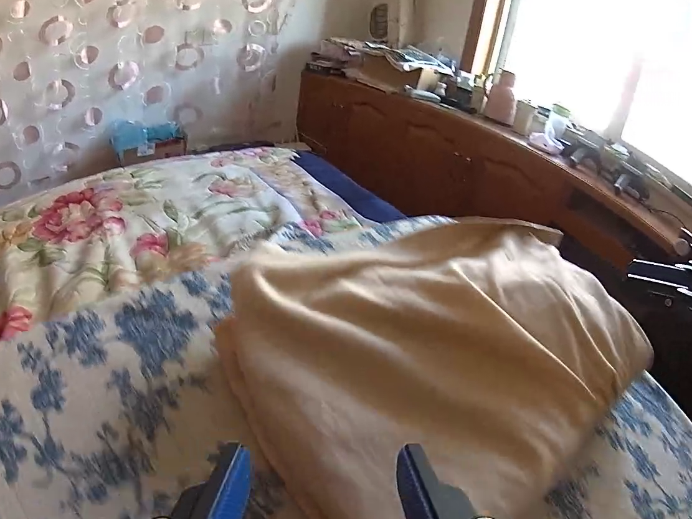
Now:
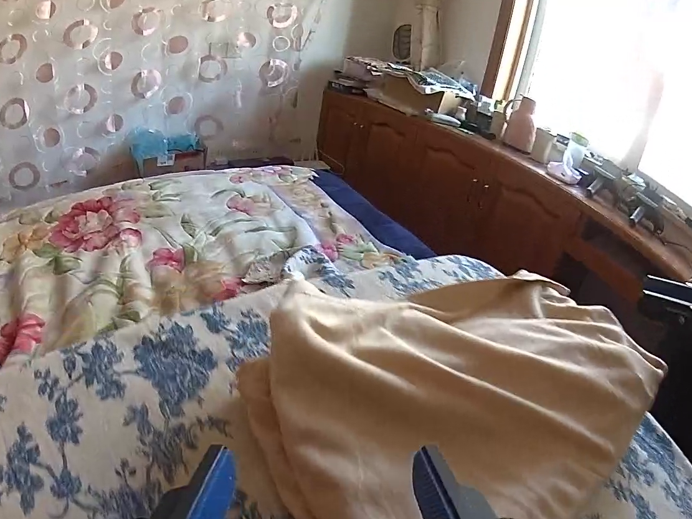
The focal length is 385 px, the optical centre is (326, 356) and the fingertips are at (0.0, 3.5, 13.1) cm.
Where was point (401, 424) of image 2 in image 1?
[368, 371]
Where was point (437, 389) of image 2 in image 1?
[405, 337]
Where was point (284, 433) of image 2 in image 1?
[251, 385]
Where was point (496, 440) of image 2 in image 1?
[475, 387]
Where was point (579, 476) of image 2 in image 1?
[571, 426]
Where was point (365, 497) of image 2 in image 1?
[340, 444]
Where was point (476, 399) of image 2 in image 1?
[449, 346]
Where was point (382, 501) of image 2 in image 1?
[356, 447]
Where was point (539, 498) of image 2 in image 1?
[529, 447]
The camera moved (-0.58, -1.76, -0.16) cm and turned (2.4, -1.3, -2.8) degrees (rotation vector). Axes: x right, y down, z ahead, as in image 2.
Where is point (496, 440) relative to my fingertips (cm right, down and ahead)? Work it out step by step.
Match in image 1: (475, 387)
Lens distortion: too large to triangulate
Depth ≈ 16.6 cm
Right of the camera ≈ 8.1 cm
Down from the camera ≈ 4.0 cm
From the fingertips = (right, down, depth) - fingertips = (8.1, 4.0, 16.6) - (0.0, 3.5, 13.1) = (8.1, 0.5, 3.5) cm
Between the fingers? no
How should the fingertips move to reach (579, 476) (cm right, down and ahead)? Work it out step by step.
Match in image 1: (571, 426)
Lens distortion: too large to triangulate
Depth ≈ 15.5 cm
Right of the camera ≈ 12.7 cm
Down from the camera ≈ 6.0 cm
From the fingertips = (right, down, depth) - fingertips = (12.7, 6.0, 15.5) - (0.0, 3.5, 13.1) = (12.7, 2.5, 2.4) cm
Between the fingers? no
